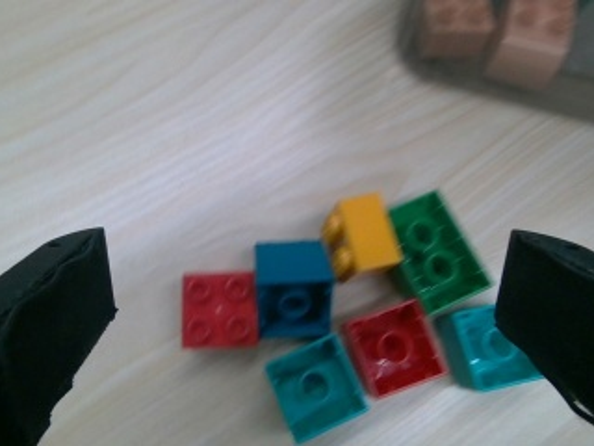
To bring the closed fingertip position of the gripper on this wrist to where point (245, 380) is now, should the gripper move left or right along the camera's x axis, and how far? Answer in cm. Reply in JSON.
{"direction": "left", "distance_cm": 2.4}

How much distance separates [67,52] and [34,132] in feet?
0.175

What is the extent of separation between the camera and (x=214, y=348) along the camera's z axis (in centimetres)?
18.2

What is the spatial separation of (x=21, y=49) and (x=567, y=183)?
1.022 ft

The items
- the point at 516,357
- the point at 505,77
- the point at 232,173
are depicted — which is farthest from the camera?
the point at 505,77

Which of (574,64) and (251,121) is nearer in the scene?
(251,121)

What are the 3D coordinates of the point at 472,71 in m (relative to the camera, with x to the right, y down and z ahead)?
(0.099, -0.086, 0.236)

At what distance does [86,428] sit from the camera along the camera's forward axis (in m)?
0.168

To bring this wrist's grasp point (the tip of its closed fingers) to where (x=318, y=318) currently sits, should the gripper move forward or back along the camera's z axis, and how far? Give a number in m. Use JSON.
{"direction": "forward", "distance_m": 0.064}

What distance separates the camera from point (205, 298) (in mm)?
166

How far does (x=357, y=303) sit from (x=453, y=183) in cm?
8.2

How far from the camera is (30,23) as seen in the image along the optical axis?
0.228 m

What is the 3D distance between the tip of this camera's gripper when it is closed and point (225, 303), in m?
0.069

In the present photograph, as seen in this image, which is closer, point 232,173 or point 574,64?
point 232,173

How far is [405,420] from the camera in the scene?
17.9cm

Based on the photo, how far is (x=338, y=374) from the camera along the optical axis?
0.536 feet

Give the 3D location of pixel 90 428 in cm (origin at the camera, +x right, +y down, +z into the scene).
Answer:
(-9.0, 8.9, 16.8)

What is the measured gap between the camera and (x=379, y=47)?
23.8 centimetres

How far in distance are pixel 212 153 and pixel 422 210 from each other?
108mm

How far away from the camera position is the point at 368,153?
21.7cm

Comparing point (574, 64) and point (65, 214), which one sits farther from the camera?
point (574, 64)

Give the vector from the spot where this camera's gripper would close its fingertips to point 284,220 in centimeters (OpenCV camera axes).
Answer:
(-0.7, -0.9, 8.9)

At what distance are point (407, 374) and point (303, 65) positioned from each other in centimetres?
16.9

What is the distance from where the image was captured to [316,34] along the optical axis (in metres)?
0.238

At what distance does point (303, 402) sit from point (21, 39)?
0.824 ft

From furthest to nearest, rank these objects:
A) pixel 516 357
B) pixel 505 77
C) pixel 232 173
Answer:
pixel 505 77
pixel 232 173
pixel 516 357

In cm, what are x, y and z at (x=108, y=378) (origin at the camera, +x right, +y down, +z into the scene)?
(-8.5, 7.0, 17.4)
